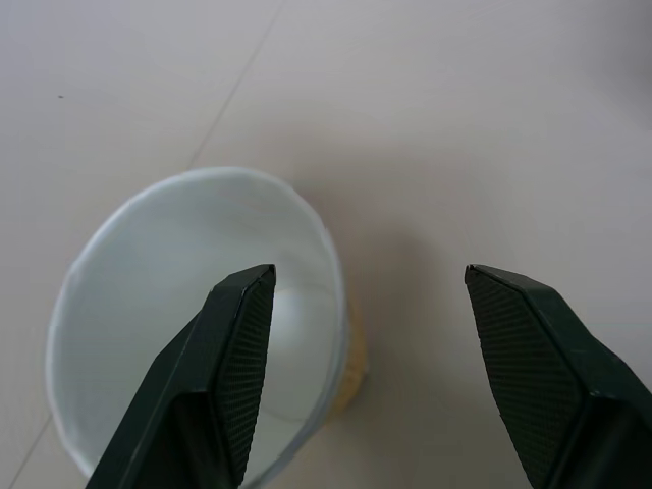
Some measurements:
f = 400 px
the surface at (219, 189) further than 49 millimetres from cam
Reply YES or NO.
=> YES.
the surface at (201, 207) further than 90 millimetres from cam
Reply YES or NO.
=> YES.
the surface at (518, 444) further than 50 millimetres from cam
Reply YES or NO.
=> YES.
the surface at (123, 256) further than 70 millimetres from cam
Reply YES or NO.
=> YES.
